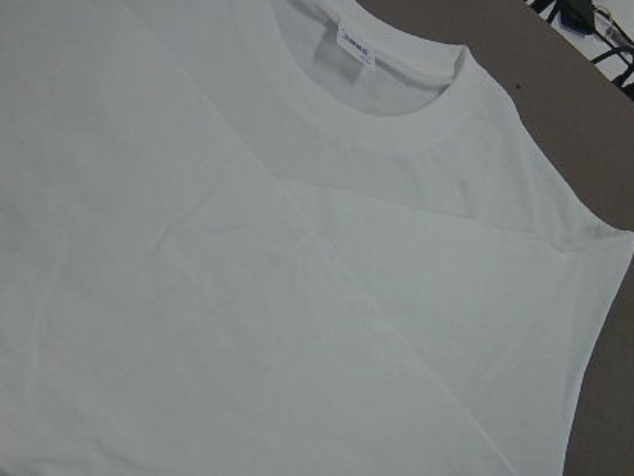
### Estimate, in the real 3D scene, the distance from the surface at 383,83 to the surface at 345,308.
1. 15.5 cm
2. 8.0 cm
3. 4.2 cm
1.

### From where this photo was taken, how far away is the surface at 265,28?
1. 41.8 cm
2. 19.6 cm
1.

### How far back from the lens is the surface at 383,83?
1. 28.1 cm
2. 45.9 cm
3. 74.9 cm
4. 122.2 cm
2.

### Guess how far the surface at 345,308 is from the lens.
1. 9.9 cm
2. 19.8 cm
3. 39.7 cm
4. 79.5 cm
3.

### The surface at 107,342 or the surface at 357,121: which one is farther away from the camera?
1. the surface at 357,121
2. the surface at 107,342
1.

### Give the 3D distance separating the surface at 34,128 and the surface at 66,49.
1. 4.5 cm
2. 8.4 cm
1.

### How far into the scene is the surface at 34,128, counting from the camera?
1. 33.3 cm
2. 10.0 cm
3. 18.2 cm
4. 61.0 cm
1.

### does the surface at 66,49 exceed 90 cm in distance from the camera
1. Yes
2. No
2.

